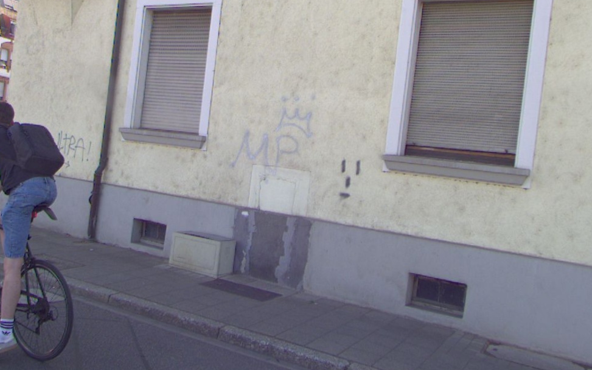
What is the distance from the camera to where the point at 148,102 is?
8745 mm

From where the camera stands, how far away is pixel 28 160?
4.00 metres

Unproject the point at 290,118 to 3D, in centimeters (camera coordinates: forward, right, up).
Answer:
(749, -8, 80)

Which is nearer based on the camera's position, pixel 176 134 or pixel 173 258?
pixel 173 258

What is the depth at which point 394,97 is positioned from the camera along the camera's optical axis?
273 inches

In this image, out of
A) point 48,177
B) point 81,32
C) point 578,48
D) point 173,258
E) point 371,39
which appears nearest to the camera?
point 48,177

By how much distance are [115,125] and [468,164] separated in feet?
16.6

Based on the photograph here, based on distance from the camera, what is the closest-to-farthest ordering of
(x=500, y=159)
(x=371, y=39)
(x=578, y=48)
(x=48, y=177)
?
(x=48, y=177), (x=578, y=48), (x=500, y=159), (x=371, y=39)

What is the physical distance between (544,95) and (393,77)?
1564 millimetres

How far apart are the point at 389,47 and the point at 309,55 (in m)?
0.99

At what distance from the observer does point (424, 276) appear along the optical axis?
6.70 m

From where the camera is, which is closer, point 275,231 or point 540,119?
point 540,119

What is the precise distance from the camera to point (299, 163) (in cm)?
745

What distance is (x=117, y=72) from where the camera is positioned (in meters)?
8.71

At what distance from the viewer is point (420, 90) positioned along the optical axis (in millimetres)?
6979

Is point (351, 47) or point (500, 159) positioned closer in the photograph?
point (500, 159)

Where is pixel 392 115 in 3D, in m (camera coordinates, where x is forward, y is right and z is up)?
(6.94, 1.09, 0.76)

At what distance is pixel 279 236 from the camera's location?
744 cm

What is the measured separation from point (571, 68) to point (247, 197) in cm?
389

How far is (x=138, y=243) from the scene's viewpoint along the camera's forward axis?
861 centimetres

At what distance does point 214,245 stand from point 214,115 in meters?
1.75

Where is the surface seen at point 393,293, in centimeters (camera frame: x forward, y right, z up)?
(678, 107, -114)

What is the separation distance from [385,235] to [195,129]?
3.10 meters
